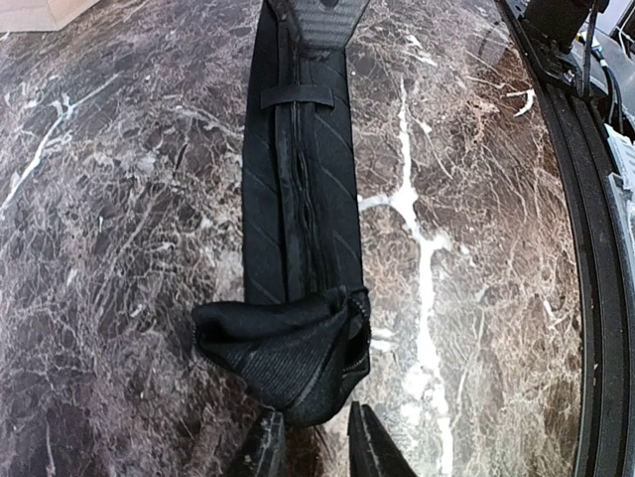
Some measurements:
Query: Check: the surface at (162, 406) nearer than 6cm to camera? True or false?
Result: false
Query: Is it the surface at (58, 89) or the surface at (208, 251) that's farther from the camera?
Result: the surface at (58, 89)
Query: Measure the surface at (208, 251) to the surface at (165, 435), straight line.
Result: approximately 7.9cm
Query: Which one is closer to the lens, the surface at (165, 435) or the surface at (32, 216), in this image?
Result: the surface at (165, 435)
